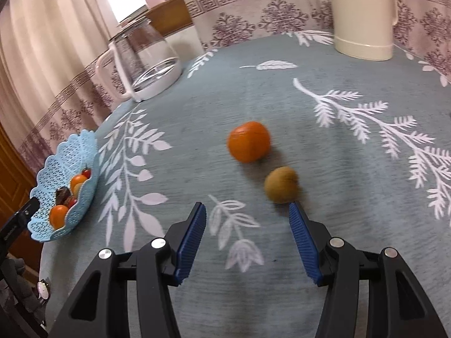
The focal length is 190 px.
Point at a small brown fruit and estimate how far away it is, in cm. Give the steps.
Pixel: (281, 185)
Opposite edges: (277, 168), (286, 203)
Apparent size = sqrt((286 - 277)^2 + (203 - 168)^2) = 36 px
Actual size: about 2.7 cm
Depth = focal length * actual size / apparent size = 190 * 2.7 / 36 = 14.2 cm
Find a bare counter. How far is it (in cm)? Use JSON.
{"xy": [343, 169], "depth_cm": 14.6}
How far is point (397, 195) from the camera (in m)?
0.114
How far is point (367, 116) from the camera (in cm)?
17.4
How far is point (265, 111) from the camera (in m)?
0.224
